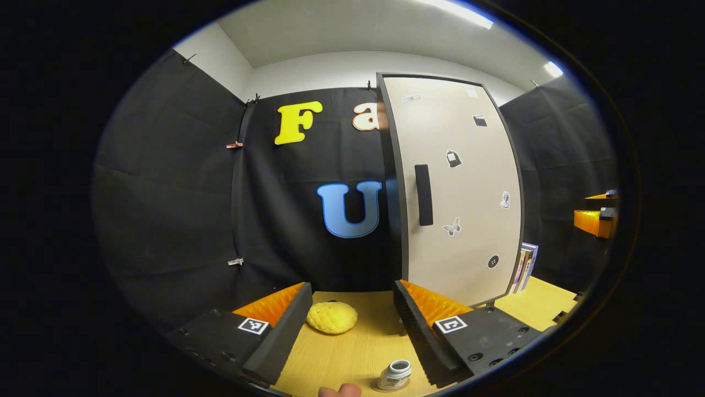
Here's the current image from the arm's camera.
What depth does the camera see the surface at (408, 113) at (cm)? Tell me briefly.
Roughly 38.8 centimetres from the viewpoint.

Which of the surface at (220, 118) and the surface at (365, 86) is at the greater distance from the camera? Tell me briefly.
The surface at (365, 86), by depth.

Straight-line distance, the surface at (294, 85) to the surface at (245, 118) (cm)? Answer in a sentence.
The distance is about 43.0 centimetres.

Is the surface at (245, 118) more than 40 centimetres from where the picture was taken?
yes

